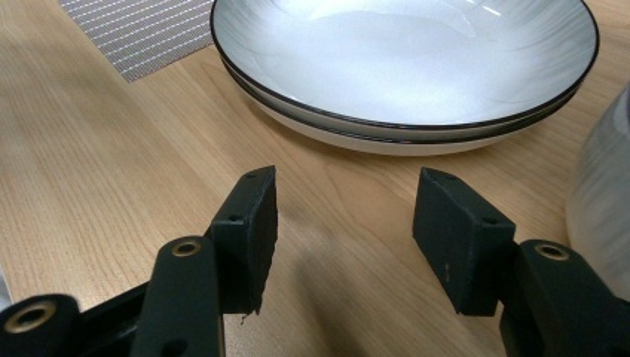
From the camera's viewpoint, the closer of the spot at pixel (499, 225) and the dish seen at (404, 63) is the spot at pixel (499, 225).
The spot at pixel (52, 217) is at a depth of 137 mm.
Depth-wise, of the spot at pixel (82, 150) and the spot at pixel (482, 298), the nearer is the spot at pixel (482, 298).
The camera sees the spot at pixel (459, 82) at a depth of 166 mm.
As far as I can tell, the spot at pixel (143, 247) is 128 mm from the camera.
The depth of the spot at pixel (367, 325) is 109 mm.
